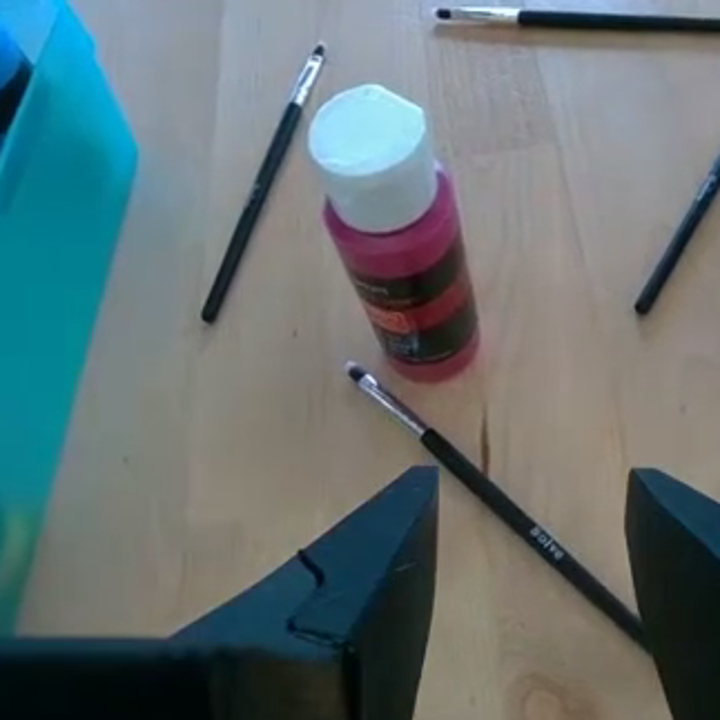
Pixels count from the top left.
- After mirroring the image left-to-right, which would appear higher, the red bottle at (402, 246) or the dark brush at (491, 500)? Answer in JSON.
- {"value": "the red bottle"}
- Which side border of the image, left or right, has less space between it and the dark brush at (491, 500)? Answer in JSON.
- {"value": "right"}
